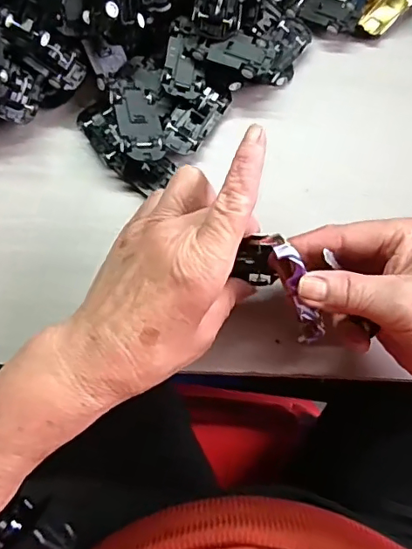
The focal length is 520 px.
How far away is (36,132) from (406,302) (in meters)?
0.283

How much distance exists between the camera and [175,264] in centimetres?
25.1

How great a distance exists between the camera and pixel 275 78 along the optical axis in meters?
0.378

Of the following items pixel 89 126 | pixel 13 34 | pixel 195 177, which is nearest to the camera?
pixel 195 177

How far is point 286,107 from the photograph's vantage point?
0.383 m

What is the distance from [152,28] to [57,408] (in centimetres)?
27.7

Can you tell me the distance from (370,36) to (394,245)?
8.47 inches

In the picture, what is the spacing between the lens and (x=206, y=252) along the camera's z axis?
0.830 feet

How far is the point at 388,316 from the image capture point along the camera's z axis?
0.256m

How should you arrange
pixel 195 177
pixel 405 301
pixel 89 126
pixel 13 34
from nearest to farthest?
1. pixel 405 301
2. pixel 195 177
3. pixel 13 34
4. pixel 89 126

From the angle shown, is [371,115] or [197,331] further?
[371,115]

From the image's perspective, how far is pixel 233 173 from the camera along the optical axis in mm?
261

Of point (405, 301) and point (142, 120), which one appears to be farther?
point (142, 120)

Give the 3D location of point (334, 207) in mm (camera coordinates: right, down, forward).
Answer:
(92, -48, 363)

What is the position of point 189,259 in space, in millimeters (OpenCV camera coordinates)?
(-8, -7, 251)

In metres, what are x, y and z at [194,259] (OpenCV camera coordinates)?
(-0.006, -0.007, 0.252)

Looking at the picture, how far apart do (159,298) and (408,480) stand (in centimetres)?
33.8

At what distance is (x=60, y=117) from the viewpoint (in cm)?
38.0

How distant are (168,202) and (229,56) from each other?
145 mm

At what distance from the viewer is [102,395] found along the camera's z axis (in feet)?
0.863

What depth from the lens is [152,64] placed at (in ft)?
1.232

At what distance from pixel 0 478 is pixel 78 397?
5.3cm

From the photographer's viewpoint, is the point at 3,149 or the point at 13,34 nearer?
the point at 13,34
